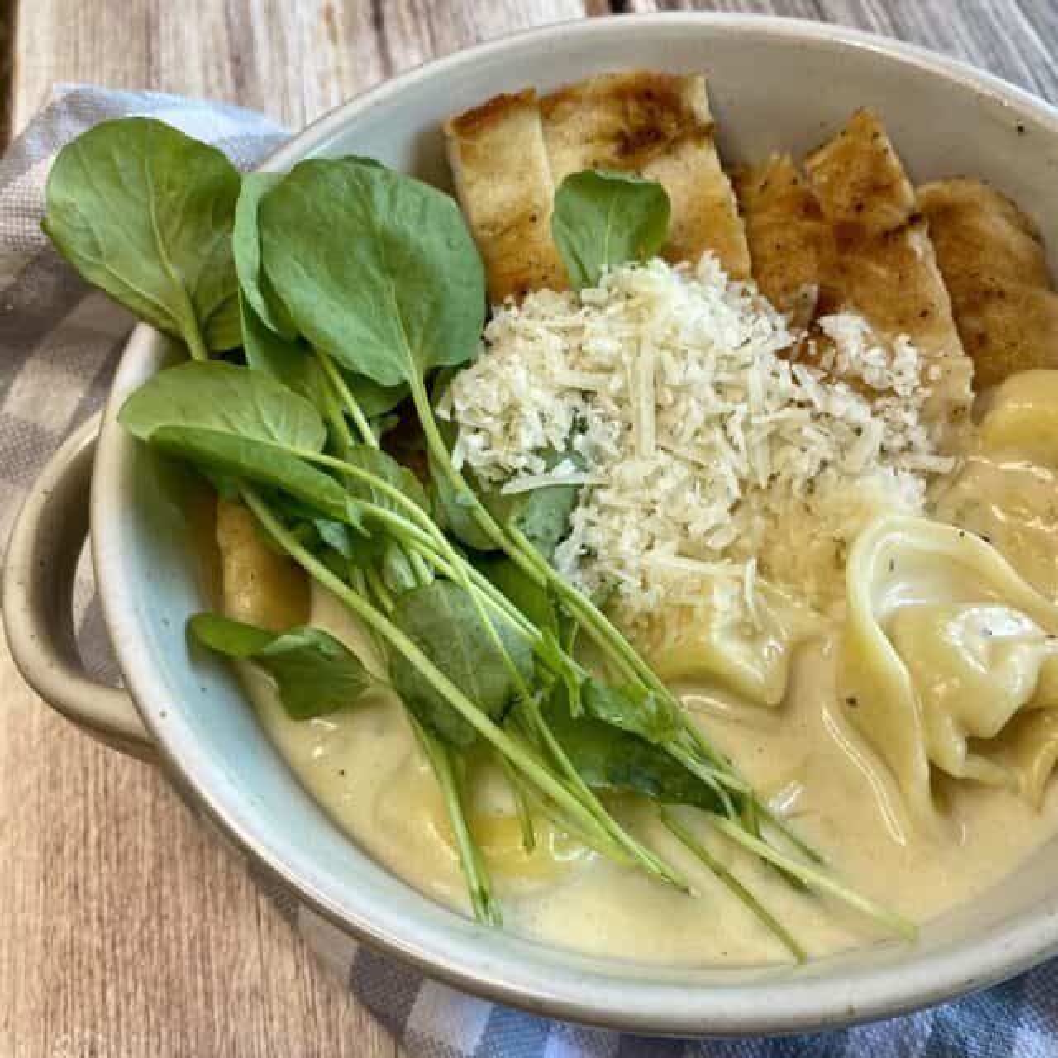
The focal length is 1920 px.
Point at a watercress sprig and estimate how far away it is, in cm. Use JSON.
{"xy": [362, 516], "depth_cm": 22.8}
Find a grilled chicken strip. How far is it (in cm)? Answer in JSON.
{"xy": [855, 250], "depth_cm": 26.0}
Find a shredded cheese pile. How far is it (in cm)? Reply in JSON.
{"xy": [696, 433], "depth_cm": 24.8}
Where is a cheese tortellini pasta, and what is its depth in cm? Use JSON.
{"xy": [957, 662], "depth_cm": 23.9}
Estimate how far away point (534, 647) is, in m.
0.222
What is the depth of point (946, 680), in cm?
23.8
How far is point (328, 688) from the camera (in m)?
0.228
